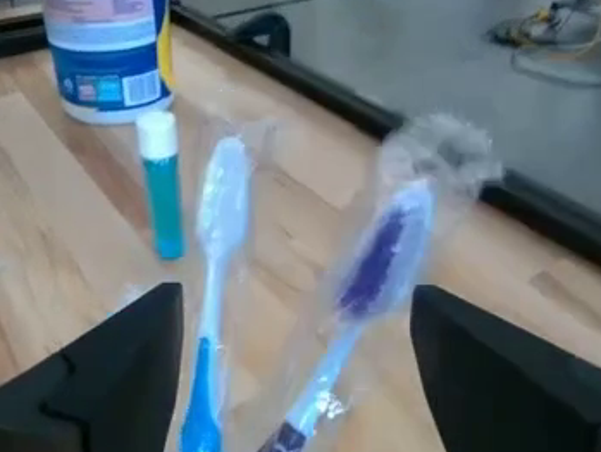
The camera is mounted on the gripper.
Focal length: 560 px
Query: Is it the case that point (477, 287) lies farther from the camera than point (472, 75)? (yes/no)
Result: no
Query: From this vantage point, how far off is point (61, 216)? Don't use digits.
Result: thirty-eight centimetres
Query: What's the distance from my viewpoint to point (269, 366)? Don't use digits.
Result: twenty-nine centimetres
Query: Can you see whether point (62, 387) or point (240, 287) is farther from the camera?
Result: point (240, 287)
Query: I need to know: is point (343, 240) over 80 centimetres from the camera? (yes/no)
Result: no
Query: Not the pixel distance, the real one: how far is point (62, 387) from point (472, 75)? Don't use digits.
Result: three hundred eight centimetres
